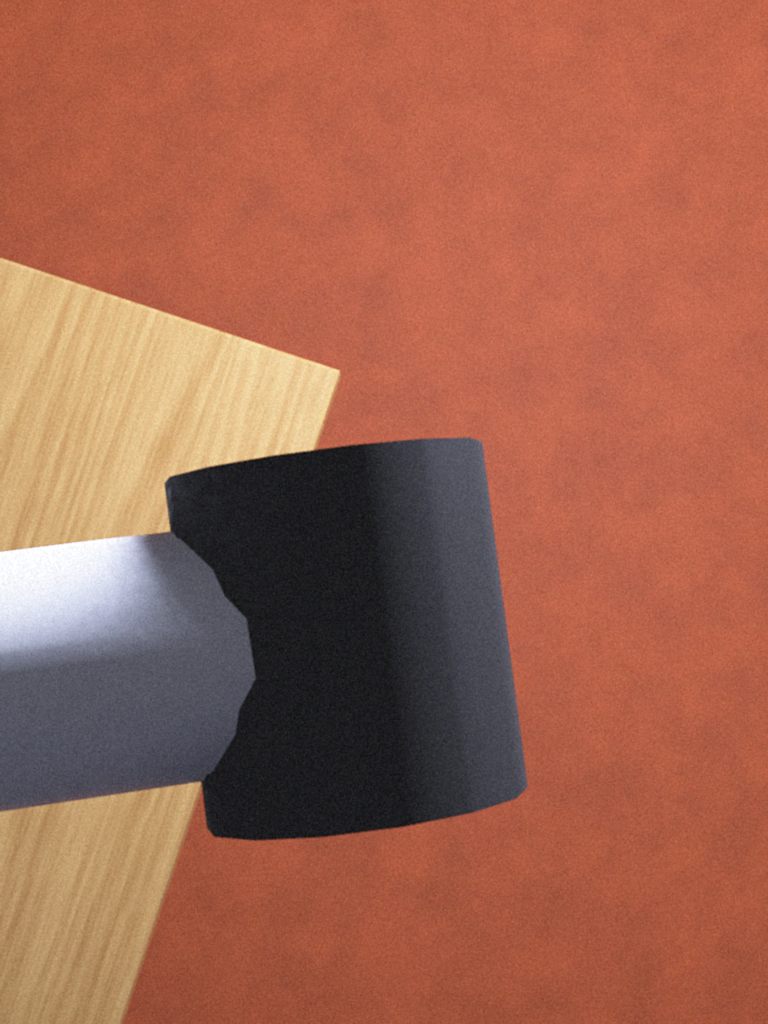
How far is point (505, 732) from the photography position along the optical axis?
343mm

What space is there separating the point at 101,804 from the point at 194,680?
0.634m

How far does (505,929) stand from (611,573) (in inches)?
16.73

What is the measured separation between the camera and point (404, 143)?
1.878 metres

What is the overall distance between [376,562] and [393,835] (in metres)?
1.560

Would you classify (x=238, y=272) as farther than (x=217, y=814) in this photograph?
Yes

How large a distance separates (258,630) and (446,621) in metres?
0.039

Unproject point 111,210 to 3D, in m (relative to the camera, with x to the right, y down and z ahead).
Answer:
(-0.318, -0.352, 1.876)

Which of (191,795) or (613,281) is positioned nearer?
(191,795)

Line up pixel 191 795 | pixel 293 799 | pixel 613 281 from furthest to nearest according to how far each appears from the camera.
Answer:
pixel 613 281 → pixel 191 795 → pixel 293 799

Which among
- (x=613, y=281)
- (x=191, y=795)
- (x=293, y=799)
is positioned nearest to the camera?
(x=293, y=799)

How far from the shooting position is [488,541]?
35.2 cm

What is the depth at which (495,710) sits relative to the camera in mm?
341

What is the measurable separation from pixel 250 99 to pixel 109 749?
1.643 metres

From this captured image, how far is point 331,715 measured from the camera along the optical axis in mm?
324

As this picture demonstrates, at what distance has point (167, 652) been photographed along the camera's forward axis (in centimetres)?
32.8

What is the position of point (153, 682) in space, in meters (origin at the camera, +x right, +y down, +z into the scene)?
(-0.047, 0.035, 0.327)

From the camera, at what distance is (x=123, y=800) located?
0.934 metres

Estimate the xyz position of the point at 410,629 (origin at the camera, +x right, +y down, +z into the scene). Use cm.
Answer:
(0.5, 2.4, 32.8)

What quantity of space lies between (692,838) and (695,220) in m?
0.714

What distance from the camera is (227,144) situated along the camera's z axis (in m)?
1.879

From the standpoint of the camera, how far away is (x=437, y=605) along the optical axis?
0.331 metres
